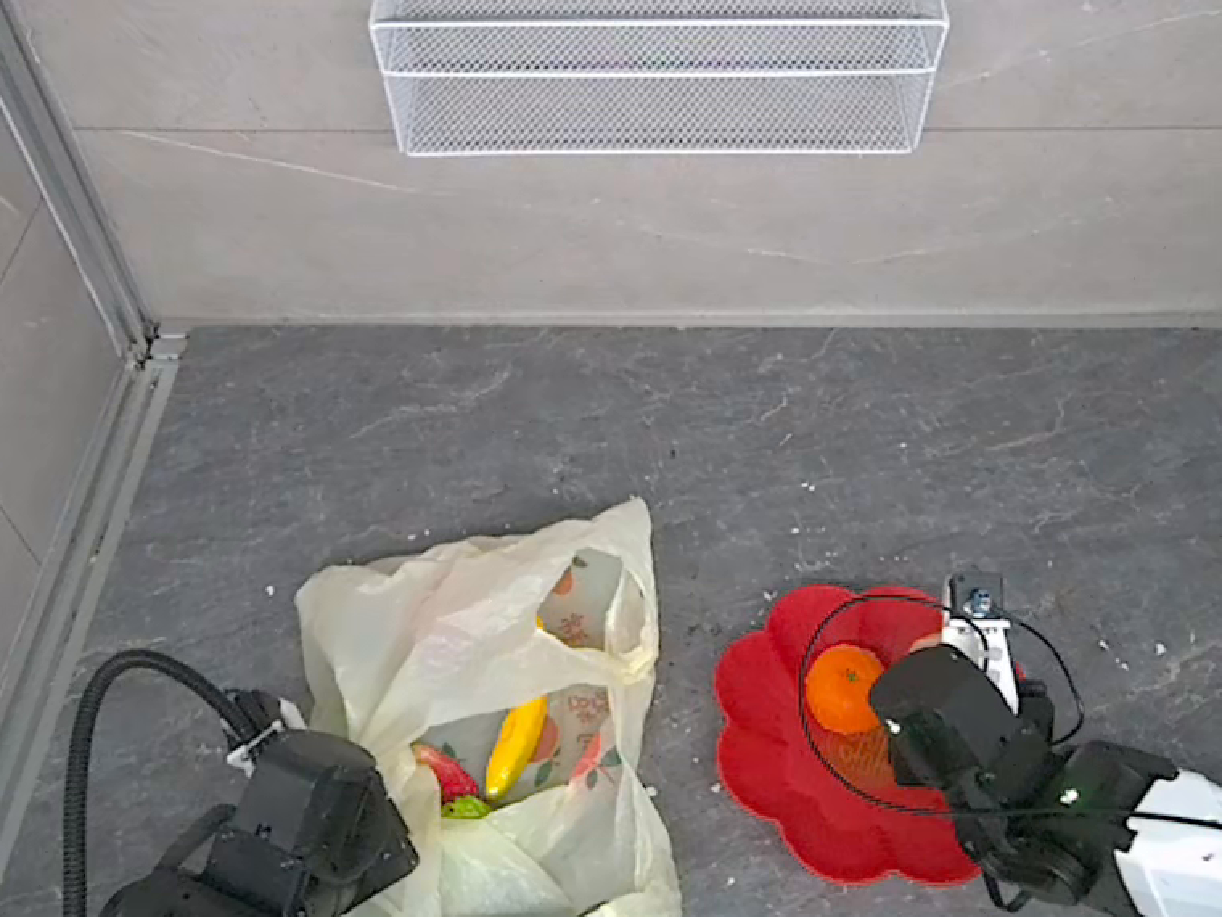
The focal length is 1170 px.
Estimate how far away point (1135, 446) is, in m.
1.14
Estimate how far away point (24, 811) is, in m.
0.91
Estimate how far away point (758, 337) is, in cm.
122.3
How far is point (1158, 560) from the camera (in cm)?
105.2
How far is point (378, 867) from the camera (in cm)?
72.4
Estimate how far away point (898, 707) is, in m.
0.66
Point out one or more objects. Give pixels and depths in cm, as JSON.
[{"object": "red fake fruit", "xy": [454, 782], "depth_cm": 89.2}, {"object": "white wire mesh basket", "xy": [473, 63], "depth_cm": 95.2}]
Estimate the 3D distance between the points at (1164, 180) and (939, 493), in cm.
37.6
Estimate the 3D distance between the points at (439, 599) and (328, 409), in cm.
36.8
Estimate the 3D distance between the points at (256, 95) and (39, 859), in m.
0.66
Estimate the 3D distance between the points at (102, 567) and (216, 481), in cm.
12.4
